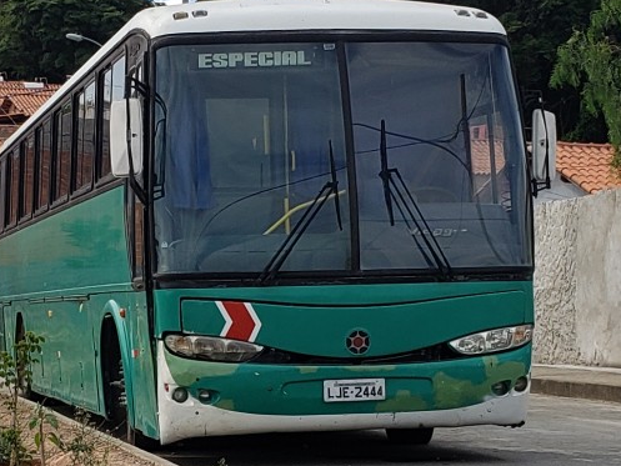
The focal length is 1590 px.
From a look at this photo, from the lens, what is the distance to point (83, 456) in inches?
368

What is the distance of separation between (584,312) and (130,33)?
12.9 meters

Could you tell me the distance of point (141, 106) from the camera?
34.7 ft

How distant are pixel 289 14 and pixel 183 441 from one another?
301cm

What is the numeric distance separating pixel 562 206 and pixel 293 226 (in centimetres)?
1409

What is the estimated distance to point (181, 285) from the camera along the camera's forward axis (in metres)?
10.2

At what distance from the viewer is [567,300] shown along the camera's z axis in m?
23.6

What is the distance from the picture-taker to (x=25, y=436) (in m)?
12.0

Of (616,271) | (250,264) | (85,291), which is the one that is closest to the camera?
(250,264)

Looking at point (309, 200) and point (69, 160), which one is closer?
point (309, 200)

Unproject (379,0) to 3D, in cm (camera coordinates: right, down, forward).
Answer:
(49, -167, 1141)

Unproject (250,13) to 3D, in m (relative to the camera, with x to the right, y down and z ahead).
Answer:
(-0.41, -1.50, 10.86)

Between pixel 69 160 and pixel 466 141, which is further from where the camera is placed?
pixel 69 160

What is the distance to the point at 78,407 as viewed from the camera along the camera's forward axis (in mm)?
14565

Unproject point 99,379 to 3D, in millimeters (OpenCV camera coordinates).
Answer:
(-1727, 1195, 13002)

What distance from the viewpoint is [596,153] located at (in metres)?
40.0

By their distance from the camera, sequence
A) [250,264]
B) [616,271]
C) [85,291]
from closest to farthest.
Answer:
[250,264]
[85,291]
[616,271]

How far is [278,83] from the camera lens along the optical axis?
1062 cm

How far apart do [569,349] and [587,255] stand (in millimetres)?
1515

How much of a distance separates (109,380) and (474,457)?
314 cm

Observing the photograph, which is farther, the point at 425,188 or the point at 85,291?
the point at 85,291

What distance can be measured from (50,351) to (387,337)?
642cm

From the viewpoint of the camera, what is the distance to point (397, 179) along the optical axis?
34.4 ft
